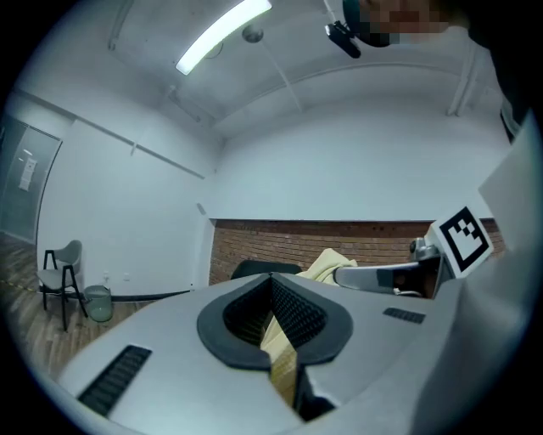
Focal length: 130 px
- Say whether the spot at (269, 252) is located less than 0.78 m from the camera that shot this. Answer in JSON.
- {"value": false}
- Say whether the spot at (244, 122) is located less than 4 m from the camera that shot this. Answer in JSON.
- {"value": true}
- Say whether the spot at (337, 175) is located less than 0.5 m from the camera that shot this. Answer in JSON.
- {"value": false}
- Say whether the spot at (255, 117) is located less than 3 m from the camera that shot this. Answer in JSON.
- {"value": true}
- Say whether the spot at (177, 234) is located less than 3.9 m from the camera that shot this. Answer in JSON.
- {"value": true}
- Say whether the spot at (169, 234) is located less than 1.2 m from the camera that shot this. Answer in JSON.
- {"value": false}
